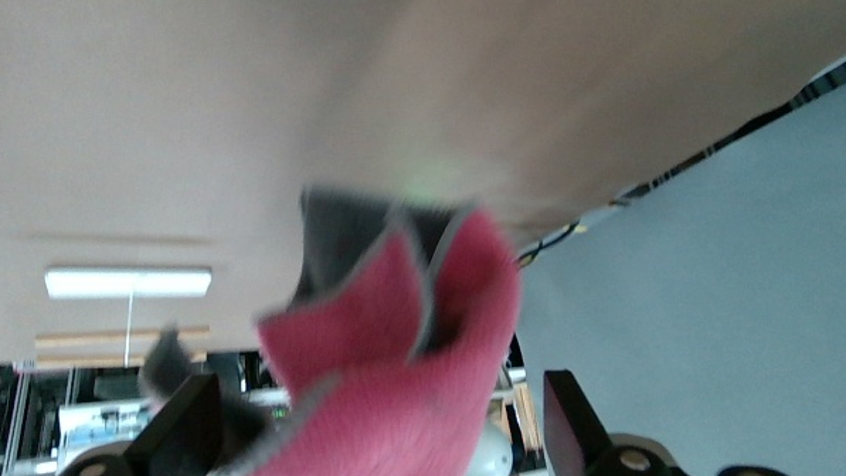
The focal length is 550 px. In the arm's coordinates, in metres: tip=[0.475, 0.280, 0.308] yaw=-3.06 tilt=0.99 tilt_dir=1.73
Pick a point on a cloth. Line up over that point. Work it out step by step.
Cloth: at (388, 388)
Where the gripper would land: (384, 377)
Offset right in the image ~ 0.002 m
Offset up in the image ~ 0.011 m
Image right, in the arm's axes = (cos(yaw), sin(yaw)) = (cos(-3.06), sin(-3.06)) = (-0.997, -0.082)
Image up, in the arm's axes = (-sin(yaw), cos(yaw)) = (0.082, -0.997)
Move = offset right * image right + offset up * image up = 0.002 * (-0.997, -0.082) + 0.011 * (0.082, -0.997) = (-0.001, -0.011) m
Target = tip + move = (0.475, 0.280) + (-0.001, -0.011) = (0.474, 0.269) m
Length of the move = sqrt((-0.001)**2 + (-0.011)**2) = 0.011 m
Lined up before the move (within 0.02 m)? 0.011 < 0.02, so yes
